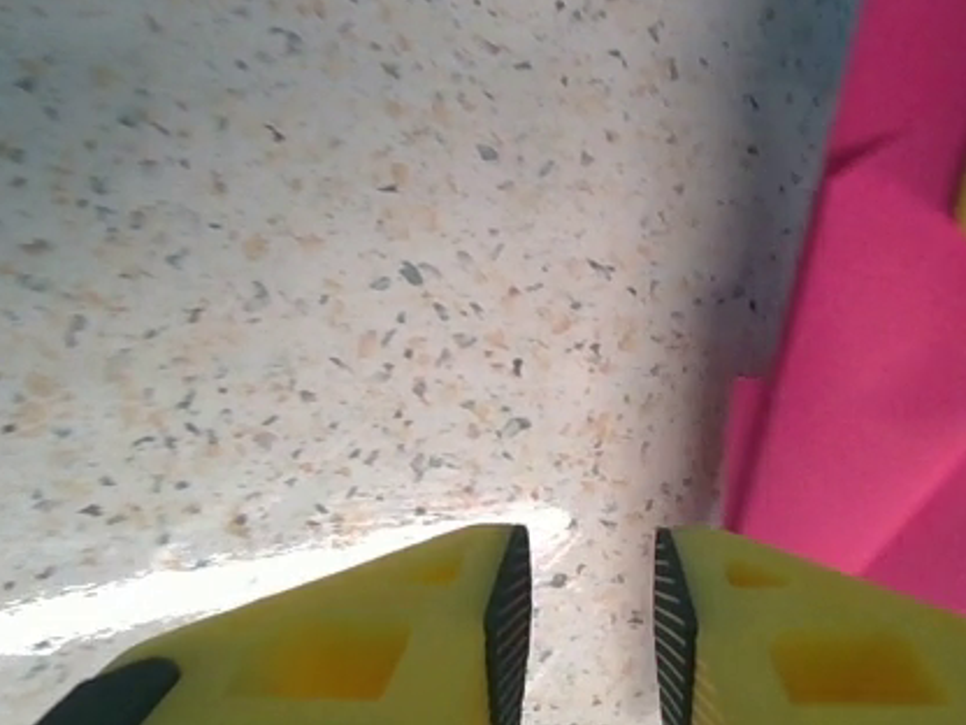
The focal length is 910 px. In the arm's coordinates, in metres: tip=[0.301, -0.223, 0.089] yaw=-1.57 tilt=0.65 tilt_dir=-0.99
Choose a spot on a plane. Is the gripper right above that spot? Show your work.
Plane: at (953, 354)
Spot straight below the gripper: (351, 377)
Error right in the picture: about 0.096 m
Error up in the picture: about 0.002 m
Picture right, in the arm's axes = (cos(yaw), sin(yaw)) = (cos(-1.57), sin(-1.57)) = (0.001, -1.000)
Picture up, in the arm's axes = (-sin(yaw), cos(yaw)) = (1.000, 0.001)
Move = error right * picture right + error up * picture up = 0.096 * (0.001, -1.000) + 0.002 * (1.000, 0.001) = (0.002, -0.096) m
New position = tip + move = (0.301, -0.223) + (0.002, -0.096) = (0.303, -0.319) m
Distance to move = sqrt(0.002^2 + (-0.096)^2) = 0.096 m
Lined up (within 0.02 m)? 0.096 >= 0.02, so no
